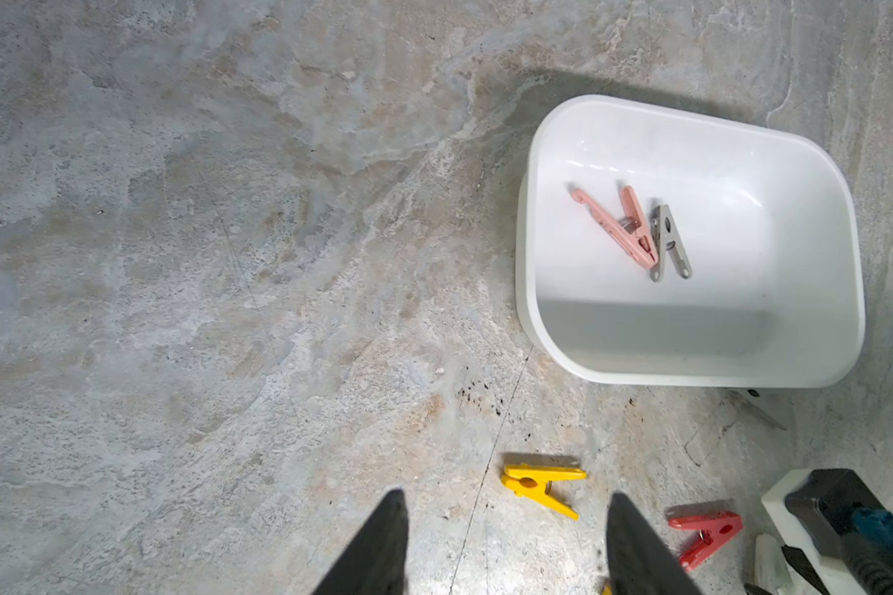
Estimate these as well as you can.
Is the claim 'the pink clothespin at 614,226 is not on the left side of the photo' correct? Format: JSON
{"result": "yes"}

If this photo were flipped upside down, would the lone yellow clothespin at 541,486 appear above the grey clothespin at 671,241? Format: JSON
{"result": "yes"}

